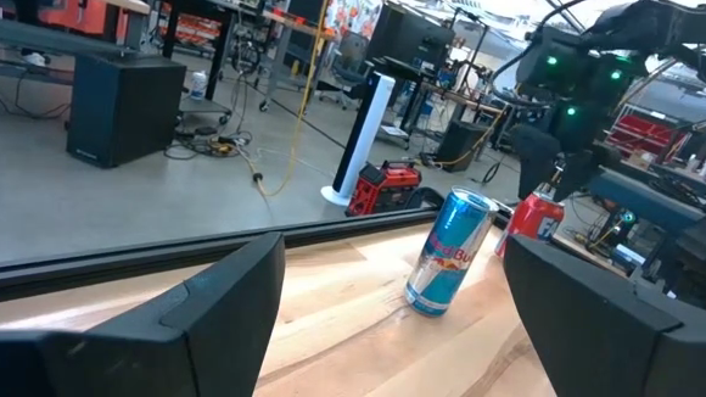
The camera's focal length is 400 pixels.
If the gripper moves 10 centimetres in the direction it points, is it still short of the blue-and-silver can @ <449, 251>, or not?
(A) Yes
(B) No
(A)
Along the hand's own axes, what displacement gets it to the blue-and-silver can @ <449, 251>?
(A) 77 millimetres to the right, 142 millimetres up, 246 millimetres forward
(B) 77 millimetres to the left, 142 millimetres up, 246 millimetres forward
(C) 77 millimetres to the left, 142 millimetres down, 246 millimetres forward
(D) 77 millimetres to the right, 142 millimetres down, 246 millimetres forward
(D)
